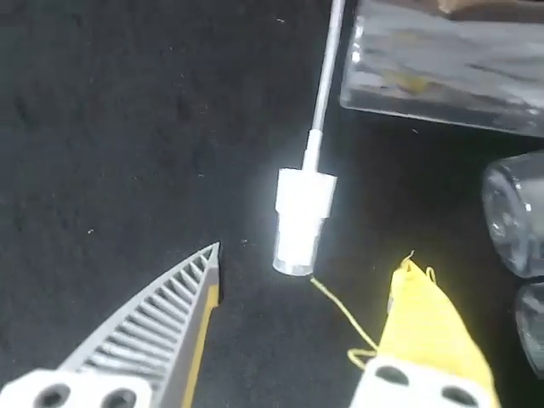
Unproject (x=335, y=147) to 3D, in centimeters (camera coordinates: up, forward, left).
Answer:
(2.3, 17.0, -3.2)

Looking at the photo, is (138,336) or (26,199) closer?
(138,336)

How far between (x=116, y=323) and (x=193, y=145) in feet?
0.36

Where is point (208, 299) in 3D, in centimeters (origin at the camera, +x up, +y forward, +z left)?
(-2.9, 11.3, 1.6)

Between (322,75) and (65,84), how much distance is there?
0.432 feet

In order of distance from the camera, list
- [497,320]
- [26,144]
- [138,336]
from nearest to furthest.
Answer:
[138,336] < [497,320] < [26,144]

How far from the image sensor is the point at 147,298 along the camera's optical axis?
0.10m

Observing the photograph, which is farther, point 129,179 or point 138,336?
point 129,179

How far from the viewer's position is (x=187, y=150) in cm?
18.7

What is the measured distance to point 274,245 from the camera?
18.0 centimetres

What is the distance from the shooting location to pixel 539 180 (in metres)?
0.13

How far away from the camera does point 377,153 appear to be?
16.6 cm

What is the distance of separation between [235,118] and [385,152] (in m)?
0.07

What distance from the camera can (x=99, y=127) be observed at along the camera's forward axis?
197 mm

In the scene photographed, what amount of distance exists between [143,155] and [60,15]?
8.5cm

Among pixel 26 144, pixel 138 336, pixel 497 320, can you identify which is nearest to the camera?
pixel 138 336

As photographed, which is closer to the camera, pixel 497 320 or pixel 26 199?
pixel 497 320

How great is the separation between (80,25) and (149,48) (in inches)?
1.61

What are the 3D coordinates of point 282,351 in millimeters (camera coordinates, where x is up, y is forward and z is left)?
(-72, 182, -9)

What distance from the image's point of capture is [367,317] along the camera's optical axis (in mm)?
172

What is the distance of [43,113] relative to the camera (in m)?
0.20

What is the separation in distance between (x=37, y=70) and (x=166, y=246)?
0.378 ft

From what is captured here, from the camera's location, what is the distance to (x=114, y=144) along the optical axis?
0.20 meters
